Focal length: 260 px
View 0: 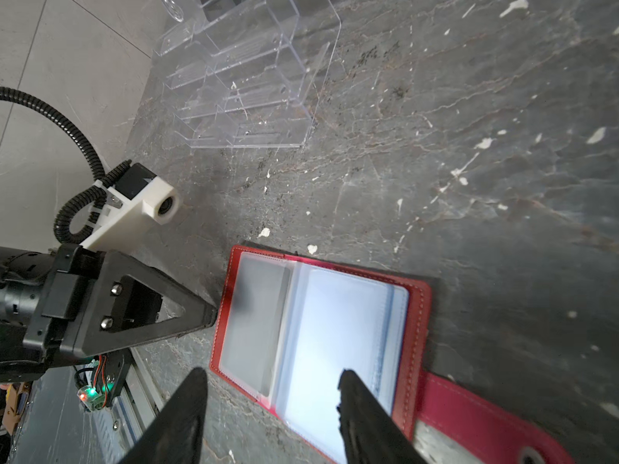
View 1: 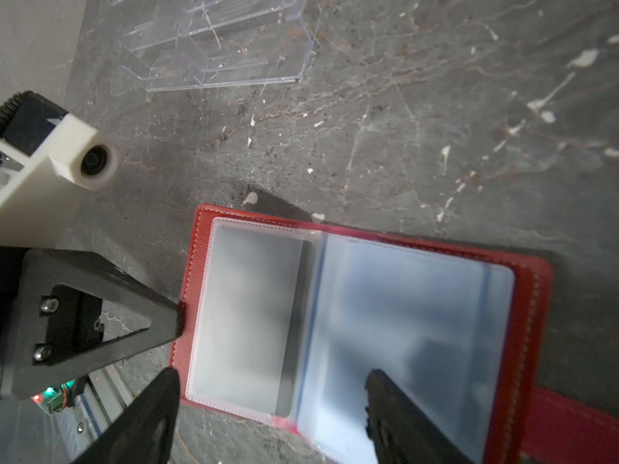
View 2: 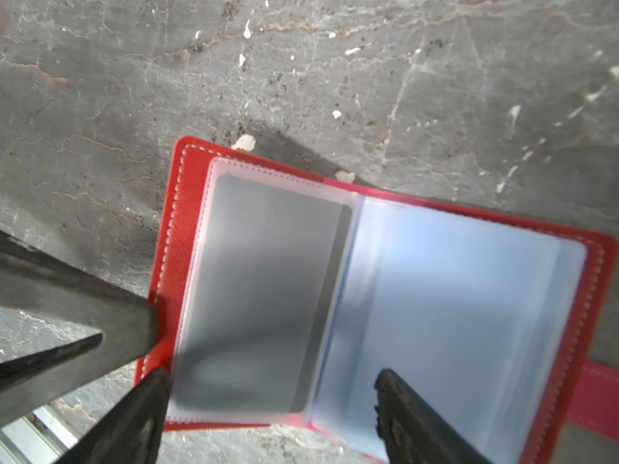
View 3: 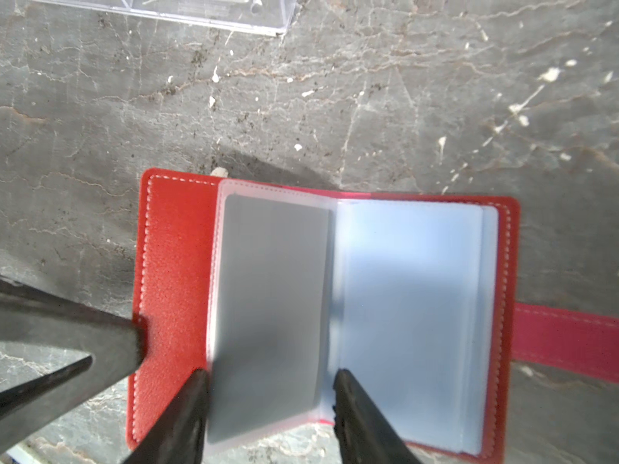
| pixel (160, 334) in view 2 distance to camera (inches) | 3.4 |
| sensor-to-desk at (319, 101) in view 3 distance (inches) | 5.2 |
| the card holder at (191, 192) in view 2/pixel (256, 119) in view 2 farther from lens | pixel (256, 119) in view 2 |
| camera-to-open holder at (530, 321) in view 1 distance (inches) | 4.0 |
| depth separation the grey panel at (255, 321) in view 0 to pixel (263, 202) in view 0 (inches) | 1.4 |
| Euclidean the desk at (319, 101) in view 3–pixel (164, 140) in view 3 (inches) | 3.5 |
